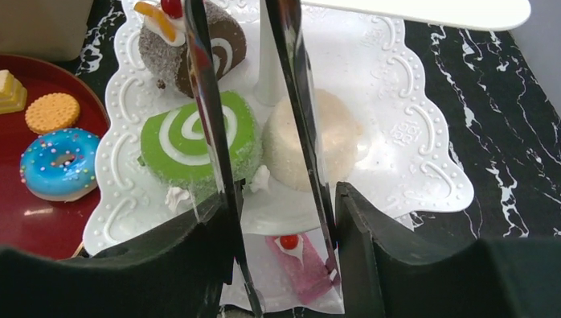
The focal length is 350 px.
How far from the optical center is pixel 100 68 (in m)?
0.41

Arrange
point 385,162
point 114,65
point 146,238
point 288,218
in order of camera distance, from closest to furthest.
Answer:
1. point 146,238
2. point 288,218
3. point 385,162
4. point 114,65

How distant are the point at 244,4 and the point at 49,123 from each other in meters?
0.24

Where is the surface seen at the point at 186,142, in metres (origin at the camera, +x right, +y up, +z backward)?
(-0.045, 0.008, -0.170)

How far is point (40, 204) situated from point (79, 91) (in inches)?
4.67

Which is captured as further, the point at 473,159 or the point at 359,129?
the point at 473,159

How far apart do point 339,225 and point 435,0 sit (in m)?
0.08

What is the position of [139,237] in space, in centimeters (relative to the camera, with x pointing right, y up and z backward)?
(-3.6, -2.0, -9.1)

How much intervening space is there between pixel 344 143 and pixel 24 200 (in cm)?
30.1

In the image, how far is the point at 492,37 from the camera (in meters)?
0.44

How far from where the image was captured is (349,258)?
10.2cm

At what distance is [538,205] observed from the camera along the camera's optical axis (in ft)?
1.08

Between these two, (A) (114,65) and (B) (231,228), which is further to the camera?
(A) (114,65)

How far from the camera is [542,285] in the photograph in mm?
30

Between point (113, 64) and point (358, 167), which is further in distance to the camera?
point (113, 64)

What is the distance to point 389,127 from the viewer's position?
0.20m

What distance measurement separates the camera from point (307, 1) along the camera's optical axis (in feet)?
0.28

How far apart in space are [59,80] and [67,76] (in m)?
0.02

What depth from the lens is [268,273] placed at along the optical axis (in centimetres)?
28.4

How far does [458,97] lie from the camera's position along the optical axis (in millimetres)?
392

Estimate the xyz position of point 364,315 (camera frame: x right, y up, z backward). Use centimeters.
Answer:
(2.0, -3.7, -8.1)

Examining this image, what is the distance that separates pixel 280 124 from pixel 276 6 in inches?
4.02

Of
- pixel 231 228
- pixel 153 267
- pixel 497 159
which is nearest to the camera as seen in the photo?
pixel 153 267
